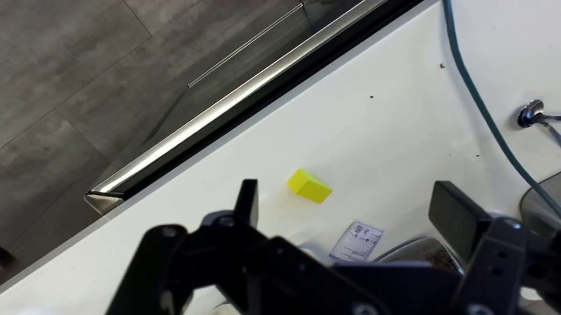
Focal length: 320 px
<question>Find the distance between the desk at pixel (385, 144) and the camera.</question>
<answer>About 45.2 cm.</answer>
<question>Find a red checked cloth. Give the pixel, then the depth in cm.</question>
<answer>I don't see a red checked cloth.</answer>
